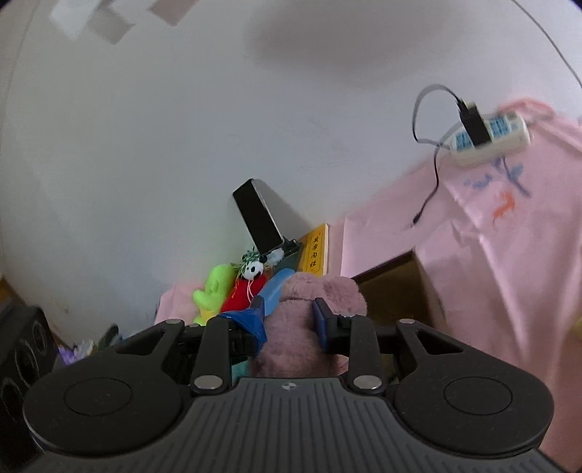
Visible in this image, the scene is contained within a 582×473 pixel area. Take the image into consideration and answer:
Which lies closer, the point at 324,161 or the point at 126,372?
the point at 126,372

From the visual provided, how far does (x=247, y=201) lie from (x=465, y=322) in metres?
0.49

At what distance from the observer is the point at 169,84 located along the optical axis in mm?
495

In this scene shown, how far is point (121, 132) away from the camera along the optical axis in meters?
0.57

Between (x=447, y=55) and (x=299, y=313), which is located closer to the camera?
(x=299, y=313)

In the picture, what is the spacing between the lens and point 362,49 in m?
0.41

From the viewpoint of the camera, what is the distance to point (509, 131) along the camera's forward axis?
326 millimetres

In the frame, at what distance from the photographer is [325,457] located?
36 millimetres

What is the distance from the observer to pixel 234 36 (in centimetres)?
42.6

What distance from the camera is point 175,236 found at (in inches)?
28.60

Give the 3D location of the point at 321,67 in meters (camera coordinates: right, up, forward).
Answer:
(0.060, 0.325, 0.446)

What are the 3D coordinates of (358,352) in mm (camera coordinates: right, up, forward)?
(19, -33, 70)

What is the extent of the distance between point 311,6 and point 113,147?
1.962 ft

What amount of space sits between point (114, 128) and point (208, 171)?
305 millimetres

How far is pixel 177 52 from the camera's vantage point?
1.479ft

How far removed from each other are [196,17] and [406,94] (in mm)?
459

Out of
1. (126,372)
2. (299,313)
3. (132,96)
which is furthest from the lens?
(132,96)

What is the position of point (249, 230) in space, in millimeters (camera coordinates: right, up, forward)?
(-93, 16, 617)

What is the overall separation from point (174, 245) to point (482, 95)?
87.5cm

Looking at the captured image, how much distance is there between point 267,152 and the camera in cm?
56.3

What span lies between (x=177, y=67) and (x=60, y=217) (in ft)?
2.50

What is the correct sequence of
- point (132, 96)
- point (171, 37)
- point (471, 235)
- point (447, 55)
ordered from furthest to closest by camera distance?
1. point (132, 96)
2. point (171, 37)
3. point (447, 55)
4. point (471, 235)

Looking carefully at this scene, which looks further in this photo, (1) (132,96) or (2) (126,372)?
(1) (132,96)
